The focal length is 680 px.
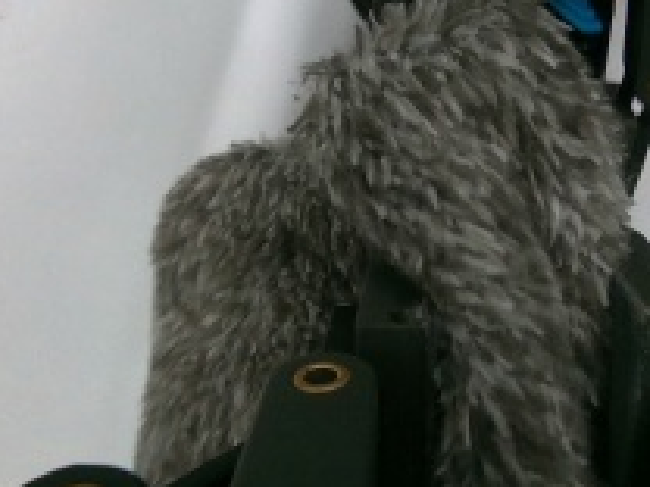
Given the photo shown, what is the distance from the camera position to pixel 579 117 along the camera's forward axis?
8.1cm

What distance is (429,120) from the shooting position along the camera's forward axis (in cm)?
8.5

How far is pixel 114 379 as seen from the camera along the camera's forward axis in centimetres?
19.4

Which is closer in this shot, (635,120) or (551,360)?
(551,360)

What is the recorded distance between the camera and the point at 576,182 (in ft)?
0.266

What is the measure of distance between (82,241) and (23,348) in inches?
1.27

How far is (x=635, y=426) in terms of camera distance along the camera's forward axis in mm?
73

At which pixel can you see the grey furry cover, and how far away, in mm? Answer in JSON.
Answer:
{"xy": [439, 238], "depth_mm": 82}

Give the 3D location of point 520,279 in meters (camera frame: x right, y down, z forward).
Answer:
(0.024, 0.004, 0.081)

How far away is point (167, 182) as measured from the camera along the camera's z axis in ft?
0.692

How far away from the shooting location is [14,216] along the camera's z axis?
0.706 ft

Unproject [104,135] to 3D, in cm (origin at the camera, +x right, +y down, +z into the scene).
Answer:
(-6.5, -3.3, 21.9)

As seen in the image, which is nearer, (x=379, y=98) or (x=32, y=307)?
(x=379, y=98)

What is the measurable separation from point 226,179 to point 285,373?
0.044m

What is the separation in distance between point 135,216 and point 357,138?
0.439ft

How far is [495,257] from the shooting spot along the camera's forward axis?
3.18 inches

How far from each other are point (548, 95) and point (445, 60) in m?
0.014

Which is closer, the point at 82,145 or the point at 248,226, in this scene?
the point at 248,226
